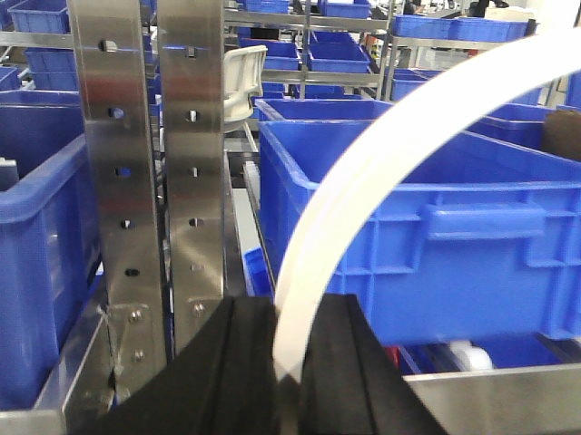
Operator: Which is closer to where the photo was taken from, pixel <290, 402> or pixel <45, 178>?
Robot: Pixel <290, 402>
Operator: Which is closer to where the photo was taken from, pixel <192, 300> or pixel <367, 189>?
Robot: Pixel <367, 189>
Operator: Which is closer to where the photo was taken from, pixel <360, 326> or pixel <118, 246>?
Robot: Pixel <360, 326>
